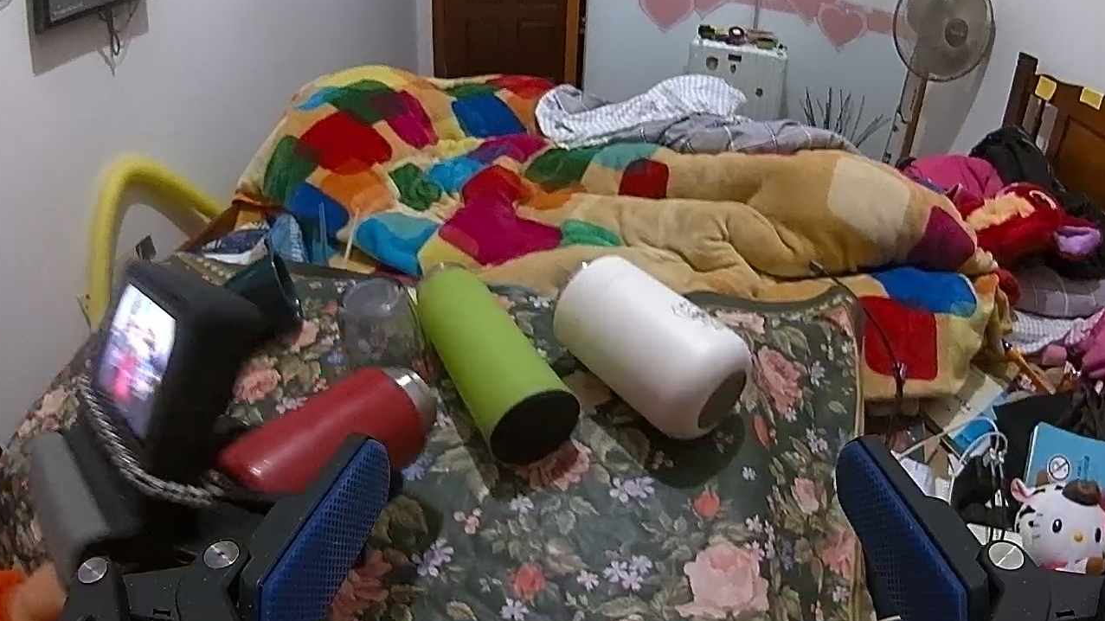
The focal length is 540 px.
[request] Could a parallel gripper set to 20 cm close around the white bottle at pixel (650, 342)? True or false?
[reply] True
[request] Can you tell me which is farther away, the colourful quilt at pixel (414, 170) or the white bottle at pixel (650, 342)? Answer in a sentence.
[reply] Checking the colourful quilt at pixel (414, 170) against the white bottle at pixel (650, 342), the farther from the camera turns out to be the colourful quilt.
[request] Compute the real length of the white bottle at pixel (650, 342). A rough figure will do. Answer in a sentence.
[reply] The actual length of the white bottle at pixel (650, 342) is close to 15 cm.
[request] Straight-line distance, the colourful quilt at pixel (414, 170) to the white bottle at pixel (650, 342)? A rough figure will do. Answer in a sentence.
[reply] A string stretched from the colourful quilt at pixel (414, 170) to the white bottle at pixel (650, 342) would measure 73 cm.
